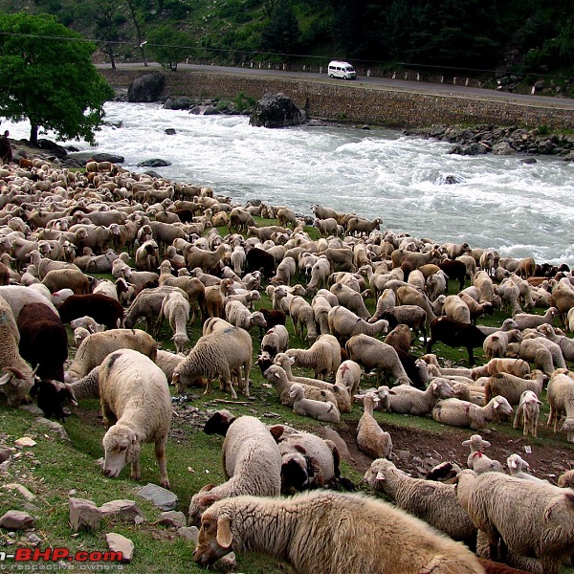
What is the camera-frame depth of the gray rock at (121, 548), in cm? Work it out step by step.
Edges: (105, 534), (132, 557)
True span across the view ≈ 28.8 cm
Apparent span = √((132 - 105)² + (557 - 534)²) = 35 px
Focal length ≈ 640 px
Depth = focal length × true span / apparent span = 640 × 28.8 / 35 = 526.6 cm
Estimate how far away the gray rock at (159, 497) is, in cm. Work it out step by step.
Edges: (138, 489), (175, 507)
True span across the view ≈ 41.3 cm
Apparent span = √((175 - 138)² + (507 - 489)²) = 41 px
Depth = focal length × true span / apparent span = 640 × 41.3 / 41 = 644.7 cm
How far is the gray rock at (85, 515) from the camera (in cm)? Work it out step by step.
Edges: (69, 516), (103, 516)
True span across the view ≈ 28.3 cm
Apparent span = 103 - 69 = 34 px
Depth = focal length × true span / apparent span = 640 × 28.3 / 34 = 532.7 cm
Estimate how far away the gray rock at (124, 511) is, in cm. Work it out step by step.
Edges: (98, 508), (143, 516)
True span across the view ≈ 40.3 cm
Apparent span = √((143 - 98)² + (516 - 508)²) = 46 px
Depth = focal length × true span / apparent span = 640 × 40.3 / 46 = 560.7 cm
